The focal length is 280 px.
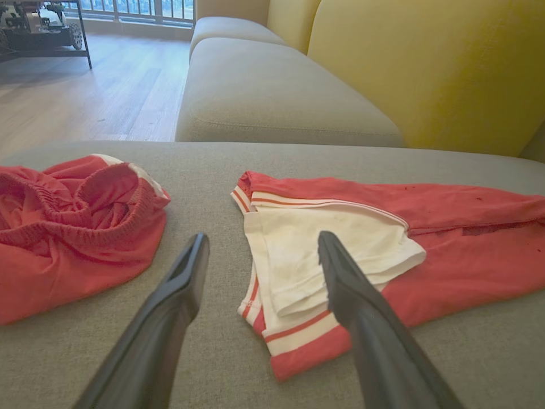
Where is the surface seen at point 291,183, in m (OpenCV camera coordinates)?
(0.021, -0.023, 0.307)

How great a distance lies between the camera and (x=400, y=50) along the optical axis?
0.794 m

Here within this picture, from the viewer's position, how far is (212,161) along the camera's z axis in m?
0.385

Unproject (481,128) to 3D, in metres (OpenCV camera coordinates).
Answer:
(0.507, -0.184, 0.684)

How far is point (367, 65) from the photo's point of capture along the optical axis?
0.952m

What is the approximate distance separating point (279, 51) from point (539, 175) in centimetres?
110.7

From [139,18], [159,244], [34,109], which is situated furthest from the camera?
[139,18]

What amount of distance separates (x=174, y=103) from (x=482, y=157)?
149.8 cm

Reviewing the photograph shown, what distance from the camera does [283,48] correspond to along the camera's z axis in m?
1.395

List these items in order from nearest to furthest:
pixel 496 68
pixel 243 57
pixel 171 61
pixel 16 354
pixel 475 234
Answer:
pixel 16 354 < pixel 475 234 < pixel 496 68 < pixel 243 57 < pixel 171 61

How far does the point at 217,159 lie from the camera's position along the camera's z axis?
1.280 ft

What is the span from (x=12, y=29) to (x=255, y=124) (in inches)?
101.95

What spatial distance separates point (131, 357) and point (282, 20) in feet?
7.506

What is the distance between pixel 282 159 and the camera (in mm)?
410

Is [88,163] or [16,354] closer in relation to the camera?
[16,354]

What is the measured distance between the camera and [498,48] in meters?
0.582

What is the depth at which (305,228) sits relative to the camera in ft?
0.864

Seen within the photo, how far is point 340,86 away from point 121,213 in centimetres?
86.7

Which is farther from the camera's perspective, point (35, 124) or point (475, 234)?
point (35, 124)

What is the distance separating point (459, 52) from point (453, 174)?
1.163ft

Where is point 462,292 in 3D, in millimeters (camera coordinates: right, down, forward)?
(157, 73, 228)

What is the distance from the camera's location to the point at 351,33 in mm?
1067

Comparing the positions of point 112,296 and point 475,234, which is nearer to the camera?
point 112,296
